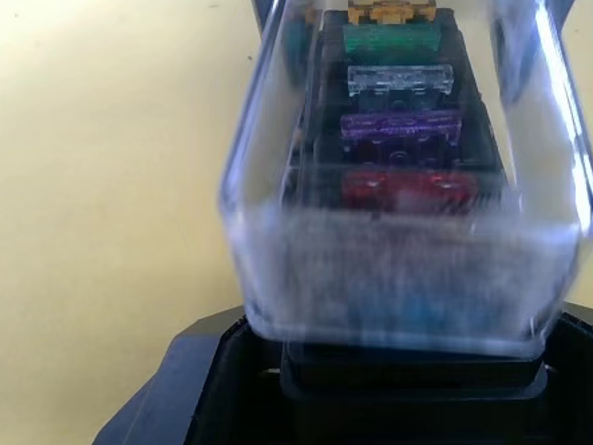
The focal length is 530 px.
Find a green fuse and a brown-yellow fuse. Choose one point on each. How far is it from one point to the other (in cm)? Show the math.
Green fuse: pixel (372, 42), depth: about 9.4 cm
Brown-yellow fuse: pixel (379, 8), depth: about 9.9 cm
Gap across the image: about 0.9 cm
Depth gap = 9.9 - 9.4 = 0.5 cm
Distance = sqrt(gap across the image^2 + depth gap^2) = sqrt(0.9^2 + 0.5^2) = 1.0 cm
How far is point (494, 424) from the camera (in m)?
0.08
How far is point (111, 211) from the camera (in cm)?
13.6
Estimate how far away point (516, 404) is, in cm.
7.3
